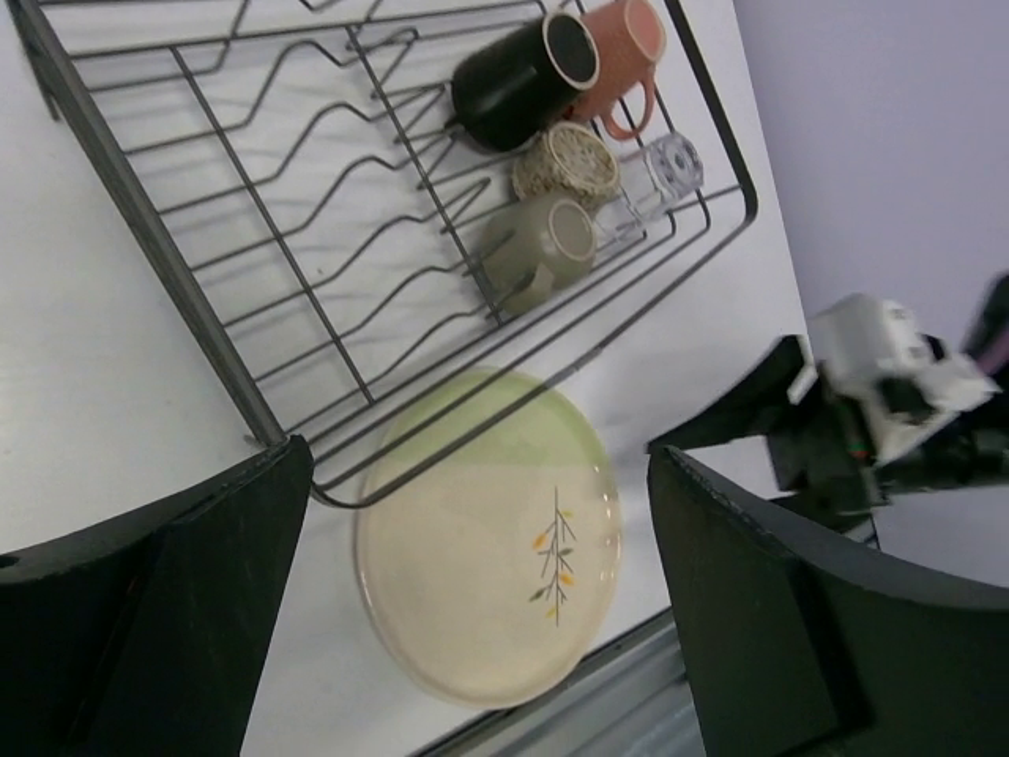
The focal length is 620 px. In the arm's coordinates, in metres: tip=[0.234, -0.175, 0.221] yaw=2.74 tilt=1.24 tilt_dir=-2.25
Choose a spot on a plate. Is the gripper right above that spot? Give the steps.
Plate: pixel (489, 560)
Where the gripper would land: (226, 498)
Gap right in the image ≈ 0.166 m
Gap up in the image ≈ -0.030 m
Image right, in the arm's axes = (cos(yaw), sin(yaw)) = (cos(2.74), sin(2.74)) = (-0.920, 0.391)
Image up, in the arm's axes = (-sin(yaw), cos(yaw)) = (-0.391, -0.920)
Move = gap right × image right + gap up × image up = 0.166 × (-0.920, 0.391) + (-0.030) × (-0.391, -0.920) = (-0.141, 0.093) m
New position = tip + move = (0.234, -0.175) + (-0.141, 0.093) = (0.093, -0.082) m
Length of the move = √((-0.141)² + 0.093²) = 0.169 m
Lined up (within 0.02 m)? 0.169 ≥ 0.02, so no
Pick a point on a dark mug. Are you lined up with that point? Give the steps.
Dark mug: pixel (513, 87)
Where the gripper would land: (226, 498)
Gap right in the image ≈ 0.114 m
Gap up in the image ≈ 0.253 m
Image right, in the arm's axes = (cos(yaw), sin(yaw)) = (cos(2.74), sin(2.74)) = (-0.920, 0.391)
Image up, in the arm's axes = (-sin(yaw), cos(yaw)) = (-0.391, -0.920)
Move = gap right × image right + gap up × image up = 0.114 × (-0.920, 0.391) + 0.253 × (-0.391, -0.920) = (-0.204, -0.188) m
New position = tip + move = (0.234, -0.175) + (-0.204, -0.188) = (0.030, -0.363) m
Length of the move = √((-0.204)² + (-0.188)²) = 0.277 m
Lined up (within 0.02 m)? 0.277 ≥ 0.02, so no
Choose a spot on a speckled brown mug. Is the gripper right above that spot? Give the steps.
Speckled brown mug: pixel (569, 158)
Where the gripper would land: (226, 498)
Gap right in the image ≈ 0.176 m
Gap up in the image ≈ 0.236 m
Image right, in the arm's axes = (cos(yaw), sin(yaw)) = (cos(2.74), sin(2.74)) = (-0.920, 0.391)
Image up, in the arm's axes = (-sin(yaw), cos(yaw)) = (-0.391, -0.920)
Move = gap right × image right + gap up × image up = 0.176 × (-0.920, 0.391) + 0.236 × (-0.391, -0.920) = (-0.254, -0.148) m
New position = tip + move = (0.234, -0.175) + (-0.254, -0.148) = (-0.020, -0.323) m
Length of the move = √((-0.254)² + (-0.148)²) = 0.294 m
Lined up (within 0.02 m)? 0.294 ≥ 0.02, so no
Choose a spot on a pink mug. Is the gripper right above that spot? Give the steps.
Pink mug: pixel (625, 27)
Where the gripper would land: (226, 498)
Gap right in the image ≈ 0.177 m
Gap up in the image ≈ 0.309 m
Image right, in the arm's axes = (cos(yaw), sin(yaw)) = (cos(2.74), sin(2.74)) = (-0.920, 0.391)
Image up, in the arm's axes = (-sin(yaw), cos(yaw)) = (-0.391, -0.920)
Move = gap right × image right + gap up × image up = 0.177 × (-0.920, 0.391) + 0.309 × (-0.391, -0.920) = (-0.284, -0.215) m
New position = tip + move = (0.234, -0.175) + (-0.284, -0.215) = (-0.050, -0.390) m
Length of the move = √((-0.284)² + (-0.215)²) = 0.356 m
Lined up (within 0.02 m)? 0.356 ≥ 0.02, so no
